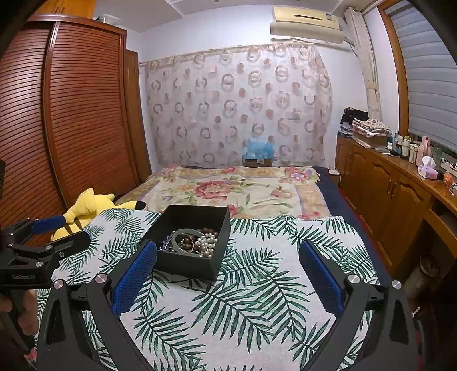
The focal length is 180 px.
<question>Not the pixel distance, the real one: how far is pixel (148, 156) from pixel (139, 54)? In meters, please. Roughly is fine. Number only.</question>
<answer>1.6</answer>
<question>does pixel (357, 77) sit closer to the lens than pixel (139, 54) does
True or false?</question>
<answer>True</answer>
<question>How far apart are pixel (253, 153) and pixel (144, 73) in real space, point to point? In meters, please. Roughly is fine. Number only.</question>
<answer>1.9</answer>
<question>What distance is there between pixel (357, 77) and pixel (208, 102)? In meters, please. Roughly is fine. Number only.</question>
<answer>1.9</answer>
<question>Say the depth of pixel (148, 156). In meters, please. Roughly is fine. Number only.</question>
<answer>2.3</answer>
